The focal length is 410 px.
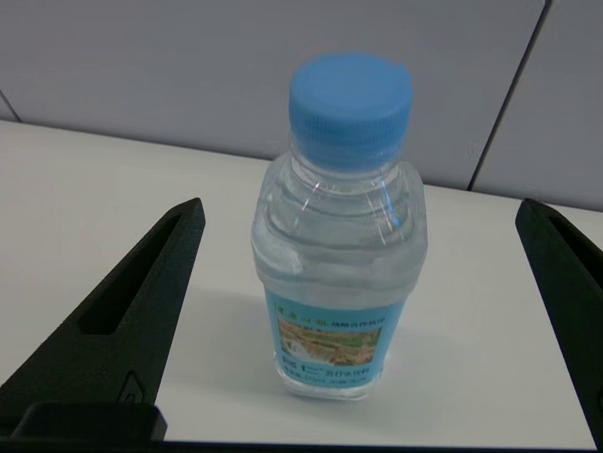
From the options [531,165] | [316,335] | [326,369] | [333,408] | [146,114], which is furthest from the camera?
[146,114]

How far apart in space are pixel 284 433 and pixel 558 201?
0.27 meters

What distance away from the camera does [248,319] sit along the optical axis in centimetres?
25.6

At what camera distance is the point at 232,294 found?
0.879ft

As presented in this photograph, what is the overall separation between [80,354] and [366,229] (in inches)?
3.15

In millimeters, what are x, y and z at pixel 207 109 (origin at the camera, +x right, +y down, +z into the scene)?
(-75, -94, 330)

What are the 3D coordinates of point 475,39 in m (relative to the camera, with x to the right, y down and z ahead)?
(0.106, -0.113, 0.241)

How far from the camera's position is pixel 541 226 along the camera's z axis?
0.357 feet

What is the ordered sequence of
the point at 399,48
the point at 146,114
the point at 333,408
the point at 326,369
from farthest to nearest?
1. the point at 146,114
2. the point at 399,48
3. the point at 333,408
4. the point at 326,369

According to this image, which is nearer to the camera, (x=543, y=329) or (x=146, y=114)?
(x=543, y=329)

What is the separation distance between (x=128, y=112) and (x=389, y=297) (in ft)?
1.00

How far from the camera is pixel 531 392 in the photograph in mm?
221

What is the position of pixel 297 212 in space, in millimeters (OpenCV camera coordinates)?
(-1, -4, 127)

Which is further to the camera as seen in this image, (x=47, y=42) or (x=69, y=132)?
(x=69, y=132)

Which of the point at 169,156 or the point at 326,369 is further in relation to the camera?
the point at 169,156

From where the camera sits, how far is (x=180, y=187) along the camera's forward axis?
0.34 m

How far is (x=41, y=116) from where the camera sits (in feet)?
1.25

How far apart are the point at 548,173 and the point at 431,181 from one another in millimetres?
87

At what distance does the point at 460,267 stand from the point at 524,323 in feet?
0.17

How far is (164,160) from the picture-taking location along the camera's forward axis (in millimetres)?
358

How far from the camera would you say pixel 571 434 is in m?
0.21

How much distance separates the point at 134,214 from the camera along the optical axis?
0.32 meters

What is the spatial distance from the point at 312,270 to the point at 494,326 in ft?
0.57
